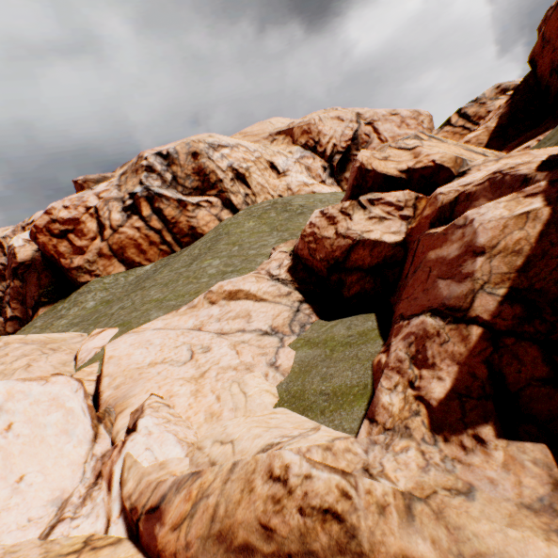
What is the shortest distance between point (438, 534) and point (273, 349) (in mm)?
8568

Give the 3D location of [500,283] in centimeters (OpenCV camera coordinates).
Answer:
(443, 10, 595)

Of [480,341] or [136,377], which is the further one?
[136,377]

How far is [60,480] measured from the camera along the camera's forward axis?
22.4 ft

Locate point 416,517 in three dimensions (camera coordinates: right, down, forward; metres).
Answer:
(1.69, 2.93, 3.61)

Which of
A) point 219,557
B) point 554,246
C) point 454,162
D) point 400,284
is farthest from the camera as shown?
point 454,162

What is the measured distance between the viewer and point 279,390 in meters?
9.45

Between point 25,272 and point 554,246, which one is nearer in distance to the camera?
point 554,246

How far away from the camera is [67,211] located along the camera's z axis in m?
38.9

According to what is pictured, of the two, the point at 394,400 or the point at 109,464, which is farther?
the point at 109,464

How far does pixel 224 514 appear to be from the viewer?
4.73m

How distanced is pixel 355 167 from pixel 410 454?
1342 cm

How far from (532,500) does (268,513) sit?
343 cm

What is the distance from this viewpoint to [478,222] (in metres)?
6.94

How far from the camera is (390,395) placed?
20.9 feet

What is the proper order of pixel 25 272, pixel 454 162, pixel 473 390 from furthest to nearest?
pixel 25 272, pixel 454 162, pixel 473 390

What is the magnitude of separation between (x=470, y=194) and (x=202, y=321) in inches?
447

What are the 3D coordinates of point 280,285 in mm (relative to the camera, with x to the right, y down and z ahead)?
(103, 330, 14825)

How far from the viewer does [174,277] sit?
2509 cm

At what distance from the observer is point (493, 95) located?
53.9 meters

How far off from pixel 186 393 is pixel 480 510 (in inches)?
308

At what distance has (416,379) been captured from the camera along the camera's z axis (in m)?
6.23

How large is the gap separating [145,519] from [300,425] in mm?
3551
